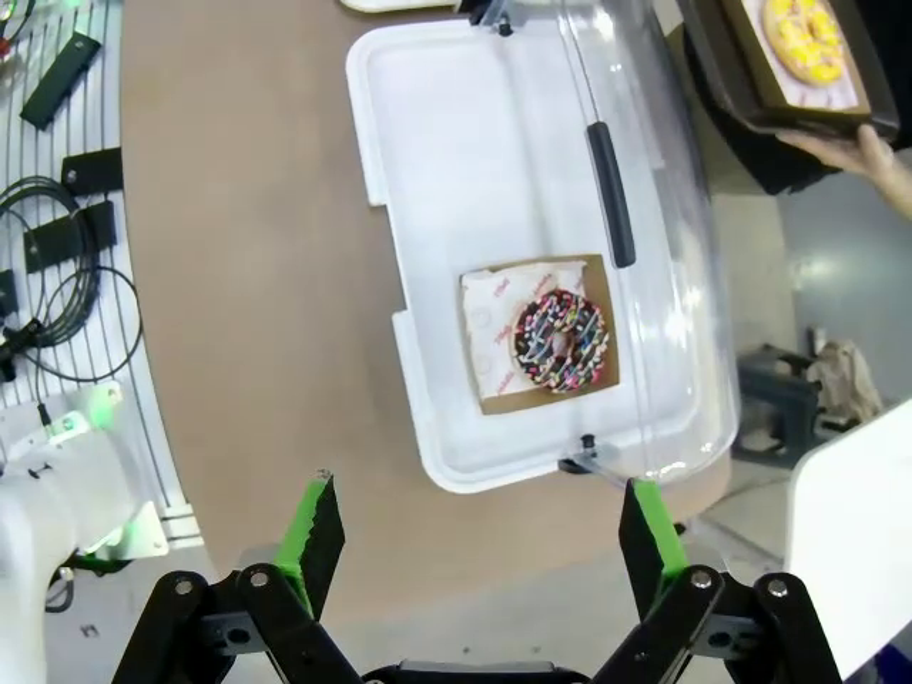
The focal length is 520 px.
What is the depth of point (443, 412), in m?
0.48
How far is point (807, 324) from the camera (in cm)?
161.8
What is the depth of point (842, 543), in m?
0.68
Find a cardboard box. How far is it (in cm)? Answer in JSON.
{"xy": [593, 271], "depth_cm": 47.9}
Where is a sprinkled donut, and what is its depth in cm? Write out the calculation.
Location: (562, 338)
Edges: (541, 386), (580, 297)
Span in pixels = √((580 − 541)² + (386 − 297)²) = 97 px
Real span ≈ 9.1 cm
Distance from the camera = focal length × real span ÷ span in pixels = 520 × 9.1 ÷ 97 = 48.8 cm
